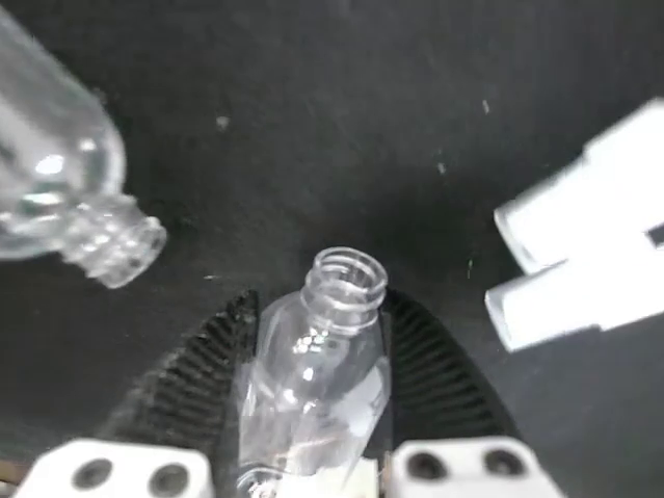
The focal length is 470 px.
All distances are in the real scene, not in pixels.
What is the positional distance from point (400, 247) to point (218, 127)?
0.188 feet

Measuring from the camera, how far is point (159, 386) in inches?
3.65

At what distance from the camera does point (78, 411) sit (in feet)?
0.571

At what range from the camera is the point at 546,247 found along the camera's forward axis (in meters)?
0.117

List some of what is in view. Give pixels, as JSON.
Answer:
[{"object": "open-necked bottle", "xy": [312, 374]}]

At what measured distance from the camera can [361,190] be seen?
120mm

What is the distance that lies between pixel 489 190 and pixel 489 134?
15 millimetres

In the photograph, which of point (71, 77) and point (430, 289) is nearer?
point (71, 77)

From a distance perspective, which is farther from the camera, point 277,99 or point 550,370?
point 550,370

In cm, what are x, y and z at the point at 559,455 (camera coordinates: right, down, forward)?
(8.7, 7.9, 18.3)

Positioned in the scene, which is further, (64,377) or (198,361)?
(64,377)

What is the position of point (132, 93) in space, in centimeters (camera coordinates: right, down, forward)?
(-4.5, -3.5, 10.7)

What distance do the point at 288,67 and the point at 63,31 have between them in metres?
0.048

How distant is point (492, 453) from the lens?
0.078 m

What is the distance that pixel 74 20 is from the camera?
0.323ft

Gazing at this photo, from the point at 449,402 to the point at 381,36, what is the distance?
0.076 meters

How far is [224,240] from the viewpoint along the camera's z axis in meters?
0.130

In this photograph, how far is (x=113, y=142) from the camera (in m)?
0.106
